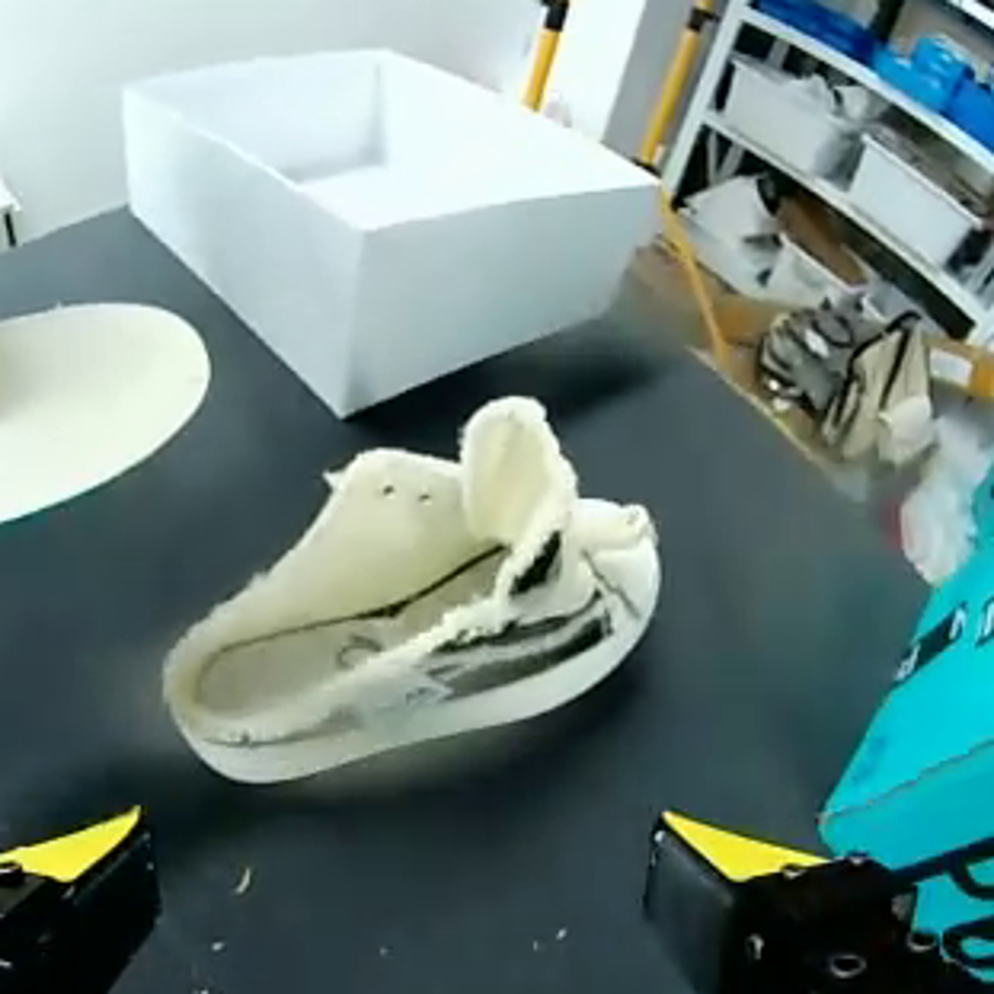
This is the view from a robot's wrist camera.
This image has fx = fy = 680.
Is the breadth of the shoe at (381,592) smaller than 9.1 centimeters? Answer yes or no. No
